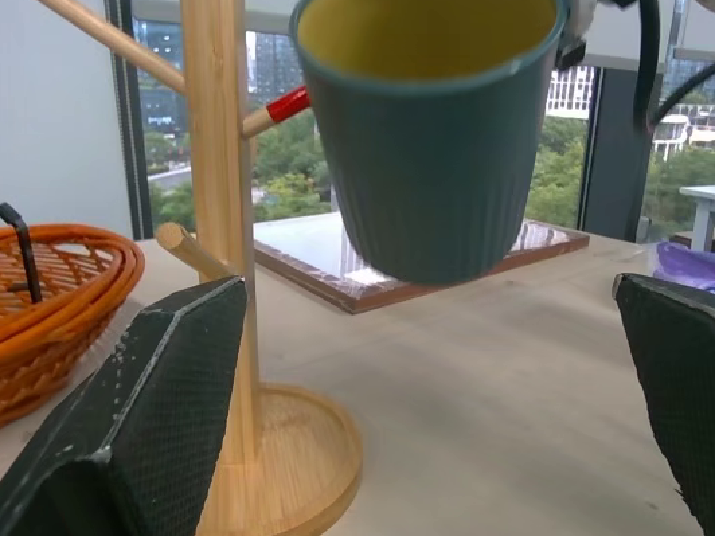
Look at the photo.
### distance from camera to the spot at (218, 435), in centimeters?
8.7 cm

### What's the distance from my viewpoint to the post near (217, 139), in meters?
0.203 m

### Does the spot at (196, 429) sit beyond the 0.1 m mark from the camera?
no

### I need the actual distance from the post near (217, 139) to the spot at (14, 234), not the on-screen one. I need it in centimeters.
25.3 cm

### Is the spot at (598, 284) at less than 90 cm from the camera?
yes

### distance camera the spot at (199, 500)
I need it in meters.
0.079 m

